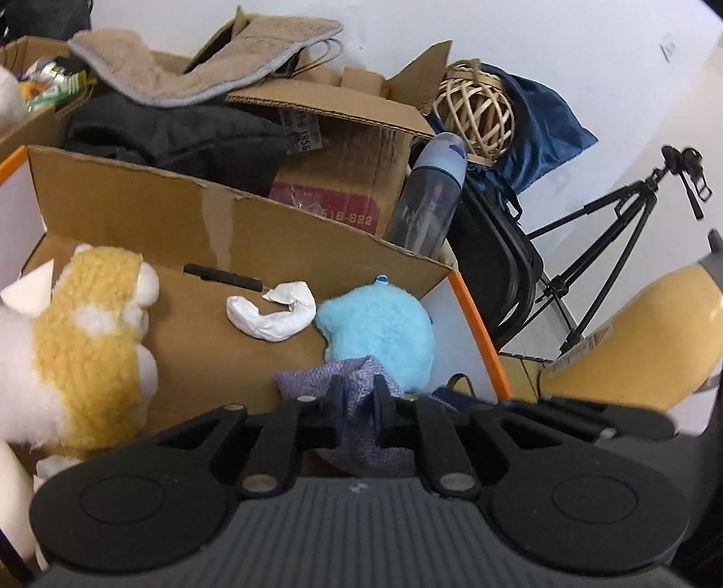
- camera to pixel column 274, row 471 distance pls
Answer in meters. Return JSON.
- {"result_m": 0.063}
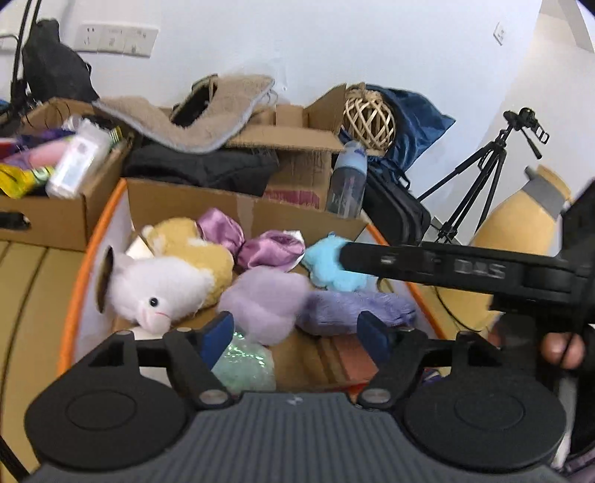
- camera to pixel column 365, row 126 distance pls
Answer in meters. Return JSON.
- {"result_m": 0.705}
